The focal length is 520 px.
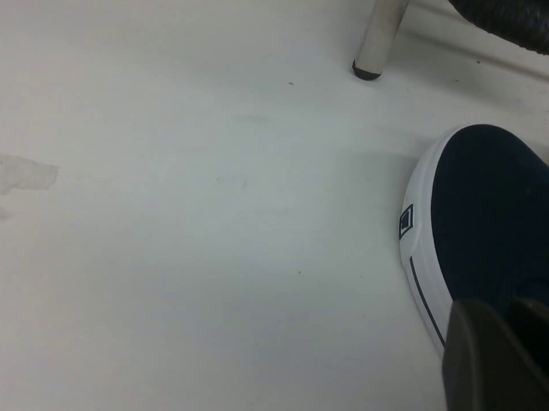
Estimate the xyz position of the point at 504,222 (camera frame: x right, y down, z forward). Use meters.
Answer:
(0.109, 0.008, 0.241)

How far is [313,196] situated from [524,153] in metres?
0.116

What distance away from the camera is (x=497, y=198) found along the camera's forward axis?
0.251m

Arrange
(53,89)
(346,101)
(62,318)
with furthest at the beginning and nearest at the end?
(346,101) → (53,89) → (62,318)

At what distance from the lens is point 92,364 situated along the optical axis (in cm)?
19.9

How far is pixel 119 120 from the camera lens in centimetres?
29.3

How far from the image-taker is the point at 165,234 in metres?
0.247

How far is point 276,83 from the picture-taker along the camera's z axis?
1.145 ft

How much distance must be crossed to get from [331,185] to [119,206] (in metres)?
0.116

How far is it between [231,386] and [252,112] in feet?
0.578

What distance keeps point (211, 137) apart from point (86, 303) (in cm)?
12.3

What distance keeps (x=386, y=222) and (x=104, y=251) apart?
0.146m

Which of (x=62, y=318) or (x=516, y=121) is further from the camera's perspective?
(x=516, y=121)

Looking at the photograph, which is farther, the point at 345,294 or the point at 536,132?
the point at 536,132

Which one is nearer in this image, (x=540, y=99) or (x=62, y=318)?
(x=62, y=318)

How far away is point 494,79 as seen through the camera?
1.363ft

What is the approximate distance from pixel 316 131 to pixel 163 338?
16.6cm

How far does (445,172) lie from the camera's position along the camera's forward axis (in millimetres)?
269

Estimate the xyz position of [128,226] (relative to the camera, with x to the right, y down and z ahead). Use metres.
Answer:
(-0.068, 0.010, 0.246)

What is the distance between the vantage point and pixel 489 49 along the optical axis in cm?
44.6

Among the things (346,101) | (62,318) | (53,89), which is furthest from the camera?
(346,101)

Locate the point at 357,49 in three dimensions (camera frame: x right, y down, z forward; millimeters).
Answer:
(65, -121, 400)

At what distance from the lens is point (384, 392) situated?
0.216 metres
